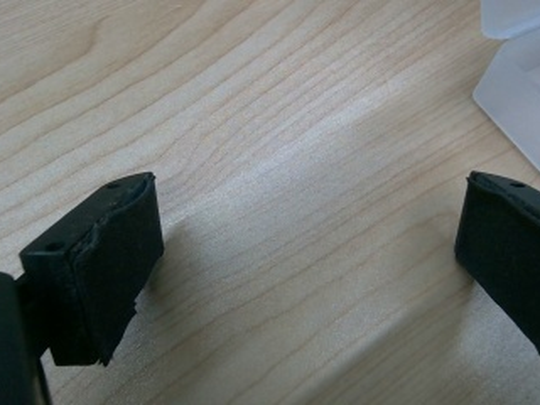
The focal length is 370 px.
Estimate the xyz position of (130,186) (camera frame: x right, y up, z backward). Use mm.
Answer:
(-32, 4, -85)

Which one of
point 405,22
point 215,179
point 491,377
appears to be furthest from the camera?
point 405,22

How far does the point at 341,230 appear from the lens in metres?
0.101

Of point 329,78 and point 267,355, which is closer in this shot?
point 267,355

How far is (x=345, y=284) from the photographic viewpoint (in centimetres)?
9.5

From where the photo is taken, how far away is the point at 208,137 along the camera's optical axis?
0.115 metres

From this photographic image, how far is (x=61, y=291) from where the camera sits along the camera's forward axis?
0.064 meters

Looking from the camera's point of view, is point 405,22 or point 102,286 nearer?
point 102,286

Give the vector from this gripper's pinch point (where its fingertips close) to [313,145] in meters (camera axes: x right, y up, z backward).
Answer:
(-0.001, 0.020, -0.002)

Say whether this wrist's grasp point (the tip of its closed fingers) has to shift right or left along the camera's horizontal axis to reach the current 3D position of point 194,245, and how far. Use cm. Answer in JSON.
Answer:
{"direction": "left", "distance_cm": 3.5}

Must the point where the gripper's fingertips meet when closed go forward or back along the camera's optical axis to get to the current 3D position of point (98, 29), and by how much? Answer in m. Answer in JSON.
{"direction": "forward", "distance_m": 0.025}

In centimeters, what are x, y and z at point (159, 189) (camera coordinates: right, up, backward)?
(-3.2, 0.4, -10.8)

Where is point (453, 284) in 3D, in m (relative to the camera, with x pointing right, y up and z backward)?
(0.048, -0.022, -0.094)

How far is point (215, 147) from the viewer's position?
0.114 m

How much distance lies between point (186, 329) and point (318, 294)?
0.112 feet

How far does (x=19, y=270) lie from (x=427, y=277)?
0.108 metres

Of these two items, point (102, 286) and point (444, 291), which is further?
point (444, 291)

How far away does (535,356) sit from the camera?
8.6 centimetres

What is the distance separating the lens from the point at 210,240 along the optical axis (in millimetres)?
101

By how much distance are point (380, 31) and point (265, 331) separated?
0.112 meters

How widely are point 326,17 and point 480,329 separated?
0.116m

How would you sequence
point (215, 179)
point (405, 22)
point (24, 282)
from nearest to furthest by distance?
point (24, 282)
point (215, 179)
point (405, 22)

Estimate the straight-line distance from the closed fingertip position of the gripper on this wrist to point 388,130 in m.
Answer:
0.034

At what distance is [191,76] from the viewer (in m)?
0.126

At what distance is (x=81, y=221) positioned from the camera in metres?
0.071

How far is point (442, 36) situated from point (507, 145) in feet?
0.160

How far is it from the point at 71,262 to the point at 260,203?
5.3cm
